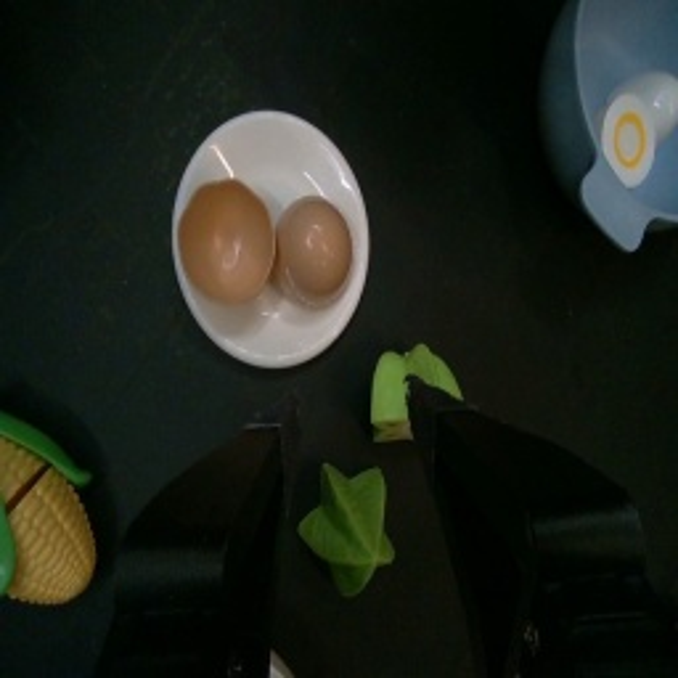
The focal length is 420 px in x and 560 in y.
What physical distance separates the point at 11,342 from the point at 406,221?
0.20m

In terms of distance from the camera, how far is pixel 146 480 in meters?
0.20

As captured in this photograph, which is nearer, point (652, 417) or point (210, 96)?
point (210, 96)

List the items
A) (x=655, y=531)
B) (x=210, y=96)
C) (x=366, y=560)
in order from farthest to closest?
1. (x=655, y=531)
2. (x=210, y=96)
3. (x=366, y=560)

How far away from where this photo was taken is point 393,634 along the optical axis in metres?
0.22

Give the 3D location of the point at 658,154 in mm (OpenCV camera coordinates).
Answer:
(194, -86, 251)

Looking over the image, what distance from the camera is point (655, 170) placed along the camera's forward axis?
0.819 feet

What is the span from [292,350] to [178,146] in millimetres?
94

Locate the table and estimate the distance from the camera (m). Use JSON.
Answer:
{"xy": [478, 348], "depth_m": 0.232}

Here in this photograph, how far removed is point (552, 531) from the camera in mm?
72

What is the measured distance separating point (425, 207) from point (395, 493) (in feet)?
0.39

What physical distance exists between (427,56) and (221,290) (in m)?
0.15

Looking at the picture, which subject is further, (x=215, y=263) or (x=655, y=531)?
(x=655, y=531)

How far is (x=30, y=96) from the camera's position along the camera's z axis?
0.629ft

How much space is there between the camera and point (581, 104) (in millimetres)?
203

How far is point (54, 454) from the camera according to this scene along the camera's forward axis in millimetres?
169

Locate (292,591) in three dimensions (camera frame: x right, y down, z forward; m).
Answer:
(-0.024, 0.094, 0.207)

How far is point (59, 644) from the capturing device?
0.606 feet
